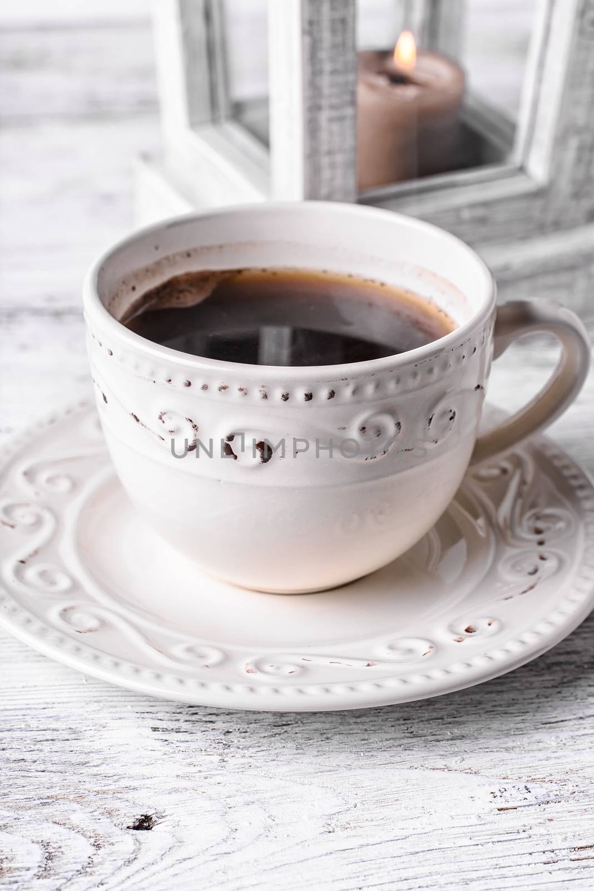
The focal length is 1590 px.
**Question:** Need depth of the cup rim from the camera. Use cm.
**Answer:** Close to 35.2 cm.

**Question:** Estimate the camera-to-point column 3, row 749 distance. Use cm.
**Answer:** 36.6 cm.

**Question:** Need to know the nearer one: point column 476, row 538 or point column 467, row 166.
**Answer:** point column 476, row 538

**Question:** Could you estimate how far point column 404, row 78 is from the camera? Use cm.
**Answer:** About 50.8 cm from the camera.

